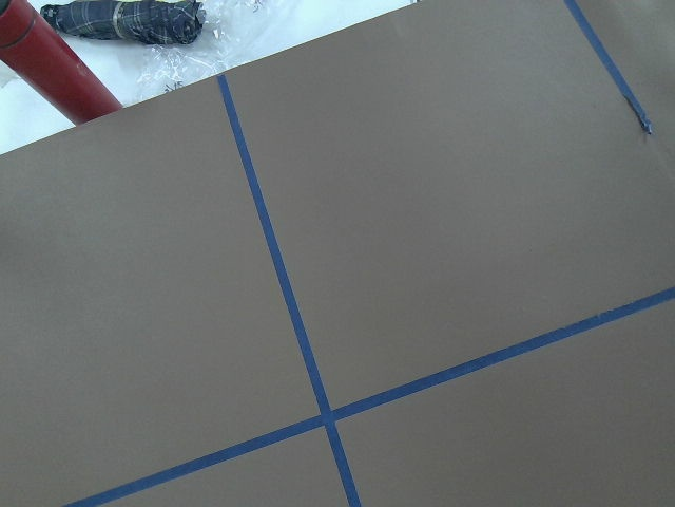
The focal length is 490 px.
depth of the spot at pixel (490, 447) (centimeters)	43.4
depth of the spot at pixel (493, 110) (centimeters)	52.4
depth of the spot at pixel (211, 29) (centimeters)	68.9
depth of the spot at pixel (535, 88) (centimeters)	52.6
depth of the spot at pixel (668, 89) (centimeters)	51.0
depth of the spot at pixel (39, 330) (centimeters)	50.7
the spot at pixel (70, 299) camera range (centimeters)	51.3
